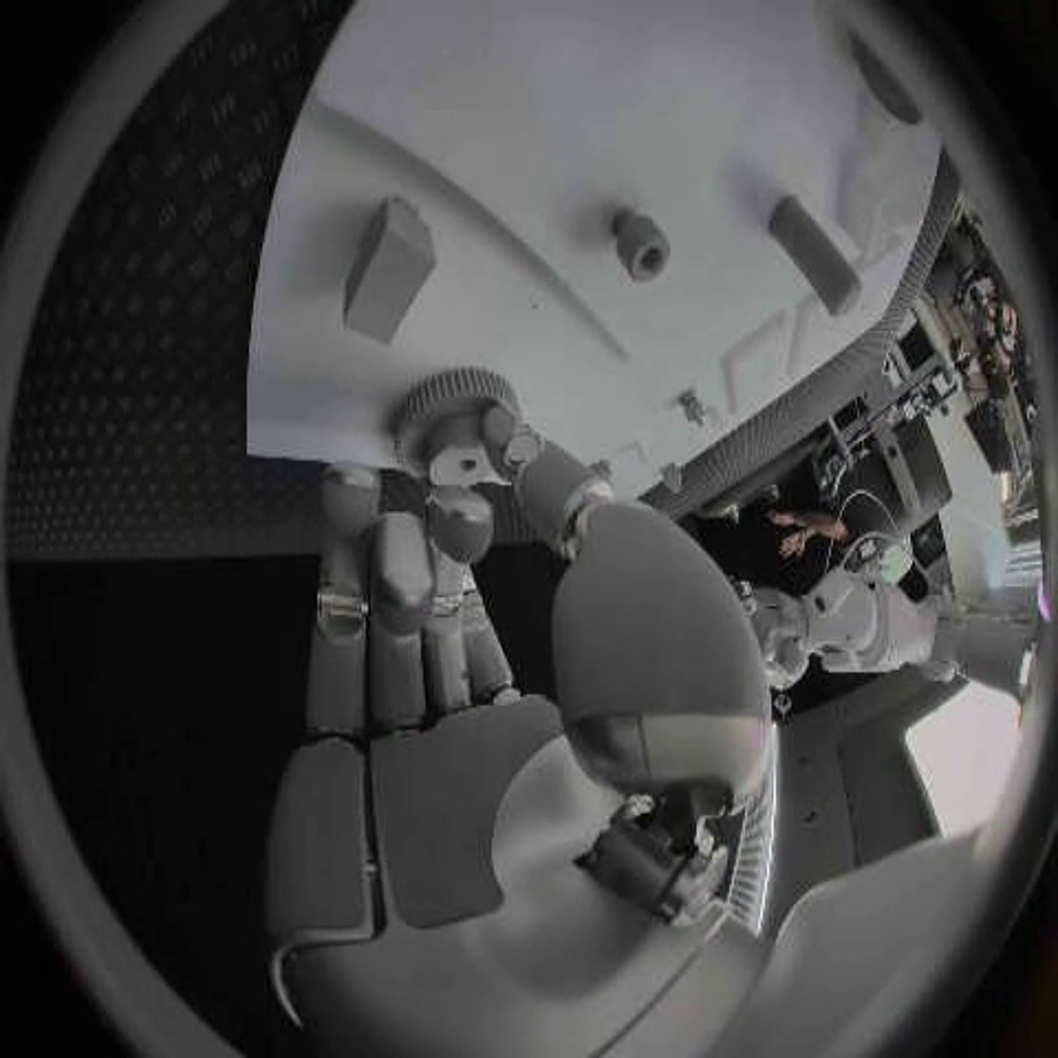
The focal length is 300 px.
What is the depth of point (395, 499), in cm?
18.4
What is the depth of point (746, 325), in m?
0.129
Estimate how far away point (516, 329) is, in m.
0.105
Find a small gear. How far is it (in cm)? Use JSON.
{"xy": [461, 391], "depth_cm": 11.1}
